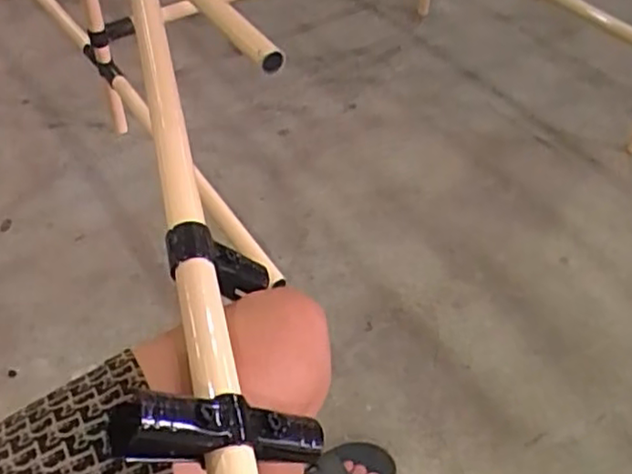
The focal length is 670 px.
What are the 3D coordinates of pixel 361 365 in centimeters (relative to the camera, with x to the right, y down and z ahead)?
(6.9, 19.4, 101.6)

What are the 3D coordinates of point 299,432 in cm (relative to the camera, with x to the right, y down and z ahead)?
(-1.0, 12.2, 42.0)

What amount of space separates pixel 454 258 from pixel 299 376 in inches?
30.02

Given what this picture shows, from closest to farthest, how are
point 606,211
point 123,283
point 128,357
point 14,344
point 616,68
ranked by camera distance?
1. point 128,357
2. point 14,344
3. point 123,283
4. point 606,211
5. point 616,68

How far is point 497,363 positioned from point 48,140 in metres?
0.910

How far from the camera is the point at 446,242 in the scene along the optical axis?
1.188 metres

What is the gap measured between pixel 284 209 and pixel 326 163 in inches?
5.71

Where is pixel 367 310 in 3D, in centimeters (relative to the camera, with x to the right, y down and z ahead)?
(8.4, 11.8, 108.1)

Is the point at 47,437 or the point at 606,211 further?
the point at 606,211

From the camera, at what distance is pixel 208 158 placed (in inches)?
52.04

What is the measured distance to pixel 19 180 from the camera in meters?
1.284

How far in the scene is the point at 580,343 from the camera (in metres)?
1.048

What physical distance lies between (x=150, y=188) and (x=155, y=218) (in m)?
0.066

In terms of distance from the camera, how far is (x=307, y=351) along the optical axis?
455 millimetres

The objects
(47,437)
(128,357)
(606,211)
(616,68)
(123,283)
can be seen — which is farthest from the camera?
(616,68)

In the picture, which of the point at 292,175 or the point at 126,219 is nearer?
the point at 126,219

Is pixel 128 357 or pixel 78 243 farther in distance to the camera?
pixel 78 243

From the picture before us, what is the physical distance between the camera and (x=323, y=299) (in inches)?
43.82

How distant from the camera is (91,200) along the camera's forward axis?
4.022 feet

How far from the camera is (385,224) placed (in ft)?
3.989

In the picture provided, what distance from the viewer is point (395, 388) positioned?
0.993 m

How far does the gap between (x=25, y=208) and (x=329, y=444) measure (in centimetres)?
68.5

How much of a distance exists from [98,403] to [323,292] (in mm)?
728
